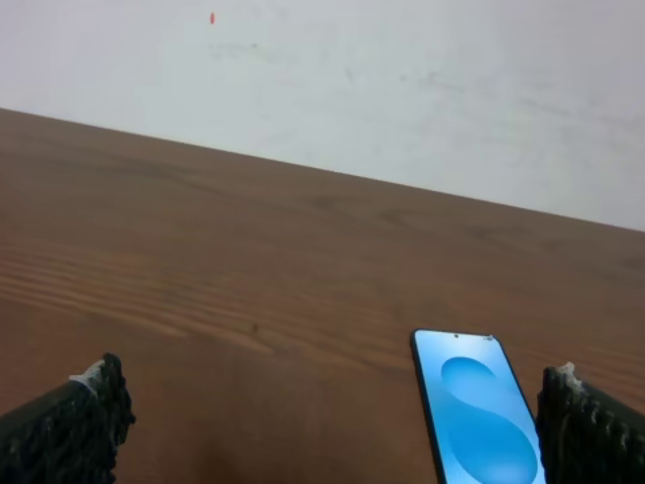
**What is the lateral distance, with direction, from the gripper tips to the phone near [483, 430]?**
0.094 metres to the right

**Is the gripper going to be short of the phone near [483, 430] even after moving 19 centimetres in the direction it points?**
no

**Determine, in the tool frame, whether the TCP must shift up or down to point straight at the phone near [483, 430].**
down

